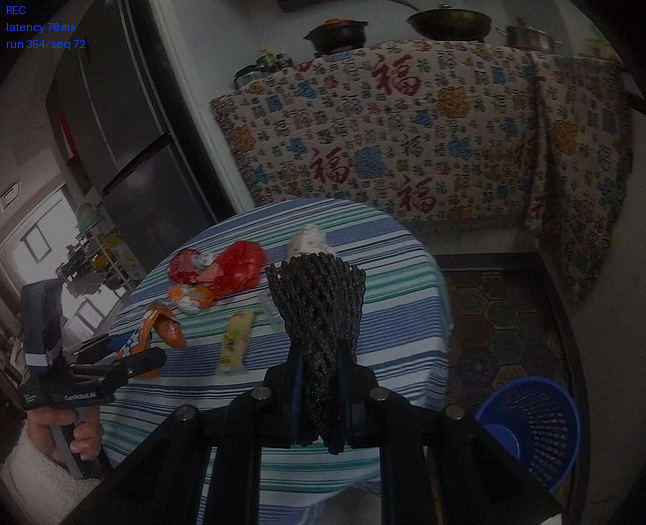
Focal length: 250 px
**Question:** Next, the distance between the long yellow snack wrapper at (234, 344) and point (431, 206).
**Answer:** Roughly 0.744 m.

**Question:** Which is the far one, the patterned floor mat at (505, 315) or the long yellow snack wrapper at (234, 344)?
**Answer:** The patterned floor mat.

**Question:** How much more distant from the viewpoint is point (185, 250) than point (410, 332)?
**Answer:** Roughly 0.228 m.

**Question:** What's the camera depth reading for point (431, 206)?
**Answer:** Roughly 0.755 m.

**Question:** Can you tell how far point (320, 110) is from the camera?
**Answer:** Roughly 0.623 m.

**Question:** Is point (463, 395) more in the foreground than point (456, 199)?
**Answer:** Yes.

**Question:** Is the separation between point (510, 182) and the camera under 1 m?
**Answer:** Yes.

